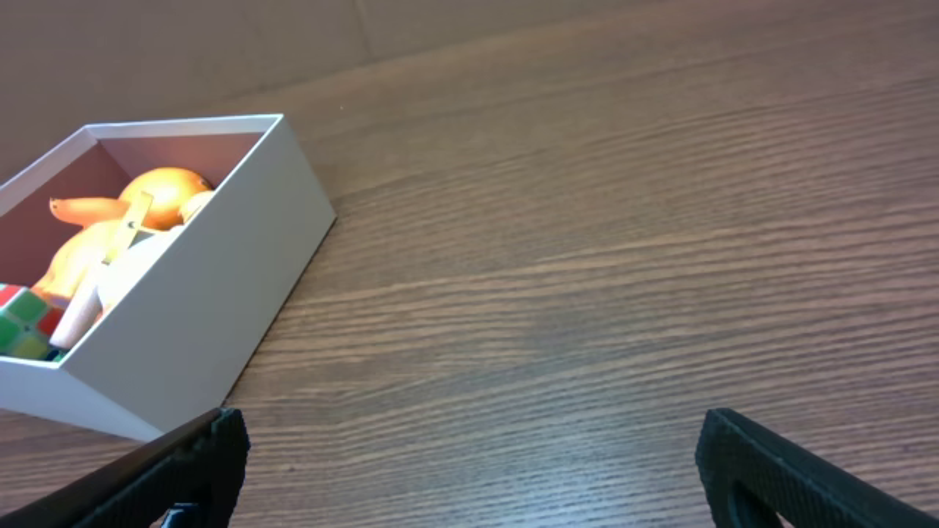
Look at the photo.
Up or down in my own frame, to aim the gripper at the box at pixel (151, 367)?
down

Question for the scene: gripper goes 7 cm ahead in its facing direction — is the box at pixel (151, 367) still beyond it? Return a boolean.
true

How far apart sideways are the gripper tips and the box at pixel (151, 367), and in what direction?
left by 15.3 cm

